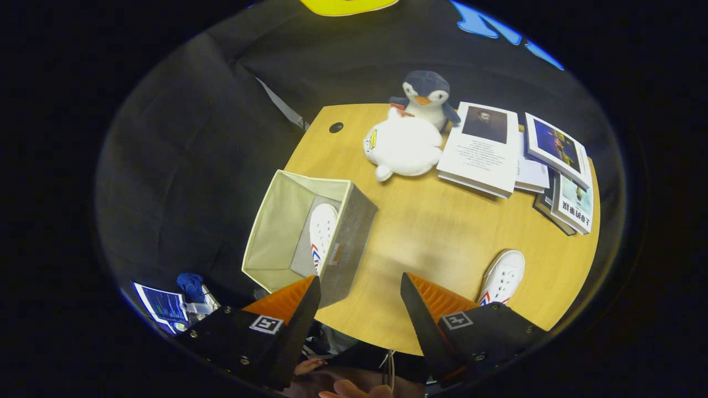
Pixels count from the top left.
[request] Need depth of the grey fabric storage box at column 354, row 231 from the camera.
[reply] About 32.9cm.
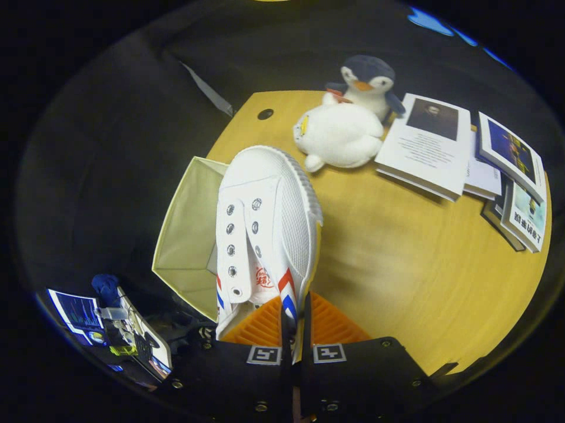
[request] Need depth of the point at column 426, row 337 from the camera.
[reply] About 20.6cm.
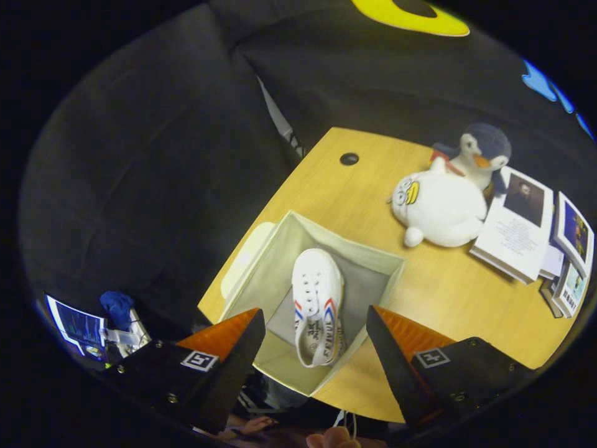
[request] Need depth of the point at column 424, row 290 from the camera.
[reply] About 30.7cm.
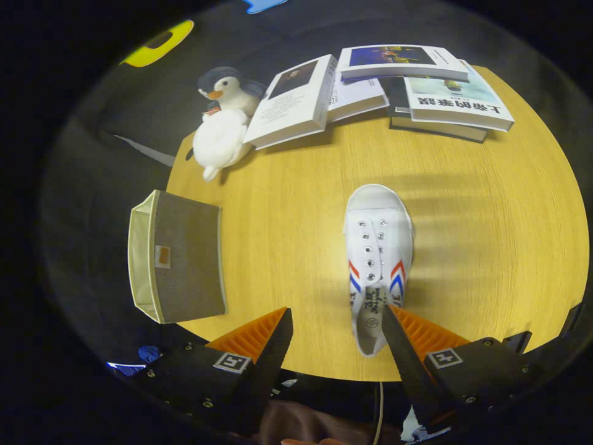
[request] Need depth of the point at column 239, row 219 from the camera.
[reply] About 41.2cm.
